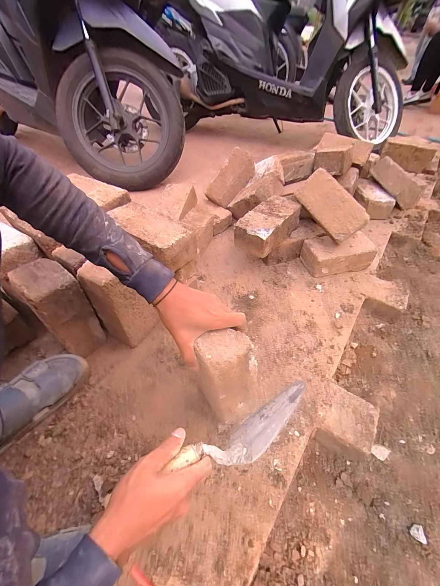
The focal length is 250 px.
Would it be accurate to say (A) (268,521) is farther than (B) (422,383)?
No

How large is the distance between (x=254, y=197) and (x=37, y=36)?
40.49 inches

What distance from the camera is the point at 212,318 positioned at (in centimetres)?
35.9

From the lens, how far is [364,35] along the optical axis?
129.1 cm

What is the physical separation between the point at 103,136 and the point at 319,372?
1.338 m

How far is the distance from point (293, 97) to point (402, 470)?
1.771 meters

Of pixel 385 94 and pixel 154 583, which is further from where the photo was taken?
pixel 385 94

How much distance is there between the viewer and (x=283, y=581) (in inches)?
14.77

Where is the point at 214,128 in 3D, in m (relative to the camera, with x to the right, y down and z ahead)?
(-0.045, -1.438, 2.304)

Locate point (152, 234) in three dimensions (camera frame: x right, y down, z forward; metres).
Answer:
(-0.142, -0.122, 0.546)

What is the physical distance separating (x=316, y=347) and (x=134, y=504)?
0.486m

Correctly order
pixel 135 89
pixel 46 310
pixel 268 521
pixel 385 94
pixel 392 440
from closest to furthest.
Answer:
pixel 268 521 → pixel 46 310 → pixel 392 440 → pixel 135 89 → pixel 385 94

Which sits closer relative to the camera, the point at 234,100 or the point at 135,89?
the point at 135,89

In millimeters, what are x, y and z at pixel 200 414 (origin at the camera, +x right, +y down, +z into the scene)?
(-39, 246, 491)

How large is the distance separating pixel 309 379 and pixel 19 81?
1835 millimetres

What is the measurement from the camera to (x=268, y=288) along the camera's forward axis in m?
0.754

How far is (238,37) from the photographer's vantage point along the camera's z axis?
58.66 inches

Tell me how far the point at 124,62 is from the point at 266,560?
158.7 centimetres

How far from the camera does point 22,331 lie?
1.974 feet

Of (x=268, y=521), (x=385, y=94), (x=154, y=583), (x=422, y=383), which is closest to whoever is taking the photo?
(x=154, y=583)

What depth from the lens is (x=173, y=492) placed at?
0.275 m

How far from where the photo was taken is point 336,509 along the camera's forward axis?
1.446ft

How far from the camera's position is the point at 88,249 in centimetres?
33.0
